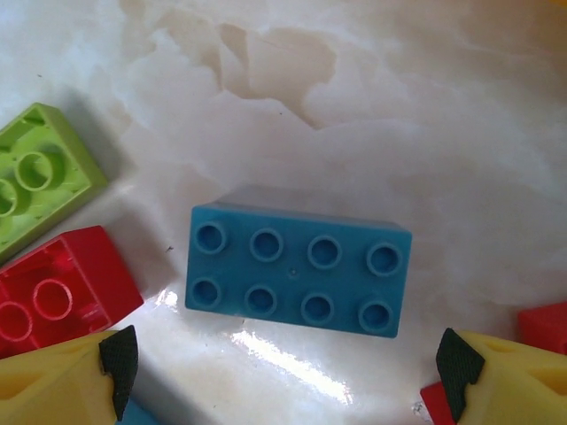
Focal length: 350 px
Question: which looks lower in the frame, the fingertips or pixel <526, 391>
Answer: pixel <526, 391>

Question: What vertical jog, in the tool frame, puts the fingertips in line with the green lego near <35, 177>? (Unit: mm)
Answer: 34 millimetres up

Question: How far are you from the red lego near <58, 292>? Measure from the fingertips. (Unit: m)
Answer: 0.075 metres

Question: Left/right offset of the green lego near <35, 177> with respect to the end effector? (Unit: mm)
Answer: 84 millimetres left

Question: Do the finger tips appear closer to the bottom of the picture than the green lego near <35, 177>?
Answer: yes

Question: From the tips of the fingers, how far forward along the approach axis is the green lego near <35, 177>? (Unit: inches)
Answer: 1.7 inches

